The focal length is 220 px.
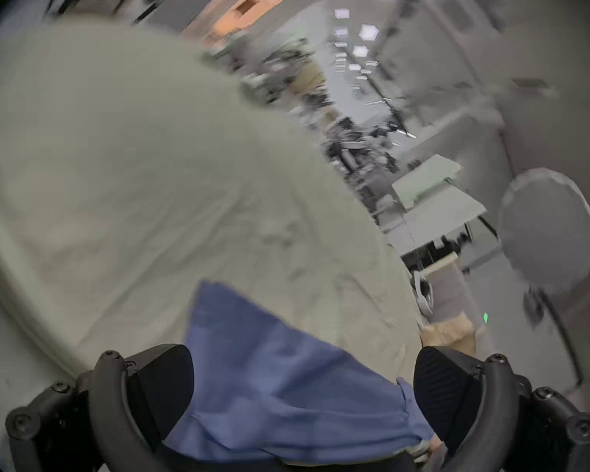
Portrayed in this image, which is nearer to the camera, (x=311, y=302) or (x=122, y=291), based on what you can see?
(x=122, y=291)

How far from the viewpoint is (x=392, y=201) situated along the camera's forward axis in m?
4.240

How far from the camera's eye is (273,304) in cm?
22.7

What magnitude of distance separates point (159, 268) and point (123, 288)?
3.7 cm

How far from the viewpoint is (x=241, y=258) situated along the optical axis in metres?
0.229

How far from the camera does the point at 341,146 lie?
12.487 ft

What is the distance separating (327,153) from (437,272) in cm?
319.4

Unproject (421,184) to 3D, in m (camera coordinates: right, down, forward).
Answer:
(2.552, -1.083, 3.808)

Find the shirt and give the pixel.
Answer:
(278, 380)

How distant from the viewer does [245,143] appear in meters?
0.377

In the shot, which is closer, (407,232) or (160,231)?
(160,231)

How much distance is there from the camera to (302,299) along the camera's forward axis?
273mm

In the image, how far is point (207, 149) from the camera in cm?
27.9

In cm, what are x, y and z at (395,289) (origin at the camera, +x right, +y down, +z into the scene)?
(40.7, 21.4, 79.2)

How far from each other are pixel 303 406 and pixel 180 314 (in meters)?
0.151

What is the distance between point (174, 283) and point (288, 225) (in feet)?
0.717

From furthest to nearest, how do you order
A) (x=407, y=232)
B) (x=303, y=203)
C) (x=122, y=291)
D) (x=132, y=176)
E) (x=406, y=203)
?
(x=406, y=203)
(x=407, y=232)
(x=303, y=203)
(x=132, y=176)
(x=122, y=291)

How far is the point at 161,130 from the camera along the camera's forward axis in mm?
223
